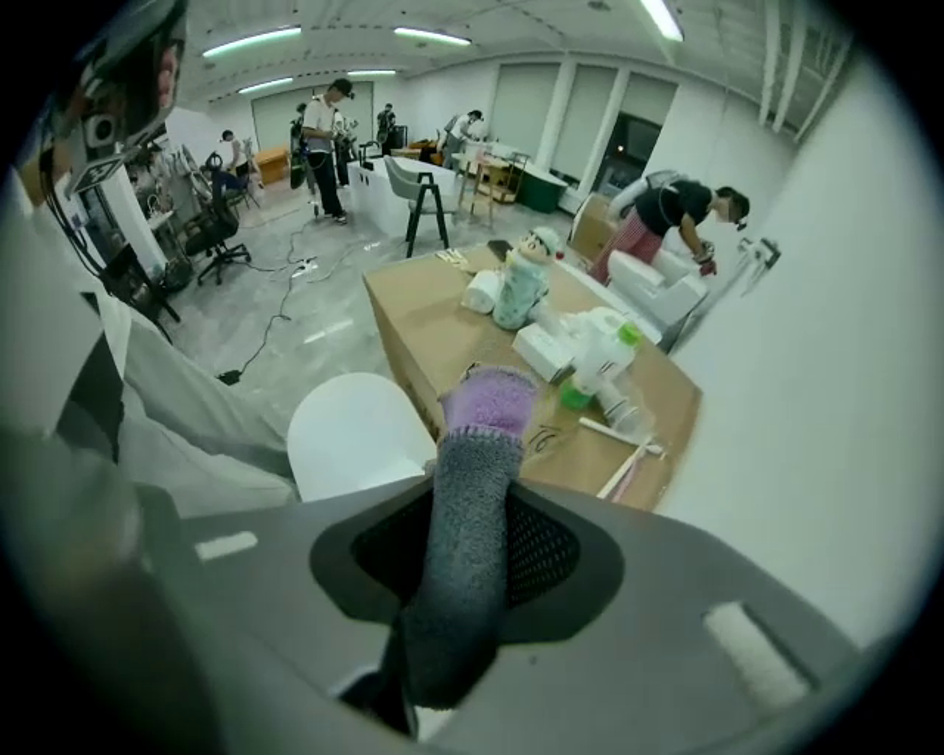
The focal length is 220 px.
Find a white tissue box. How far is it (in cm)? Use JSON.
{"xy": [549, 357], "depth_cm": 40.7}
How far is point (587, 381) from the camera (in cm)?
34.2
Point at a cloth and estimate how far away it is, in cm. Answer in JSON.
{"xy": [634, 239], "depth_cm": 139.6}
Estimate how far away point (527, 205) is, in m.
3.154
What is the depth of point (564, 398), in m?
0.398
